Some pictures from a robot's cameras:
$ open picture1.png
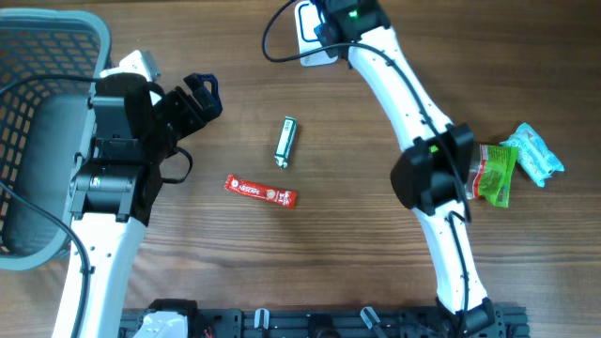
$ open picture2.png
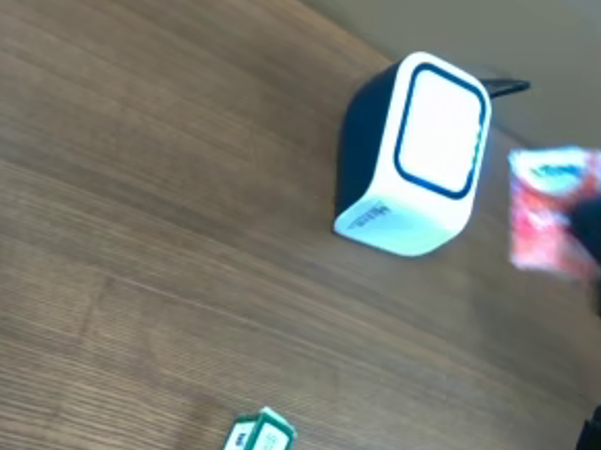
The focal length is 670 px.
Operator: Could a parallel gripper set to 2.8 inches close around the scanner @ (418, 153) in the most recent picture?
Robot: No
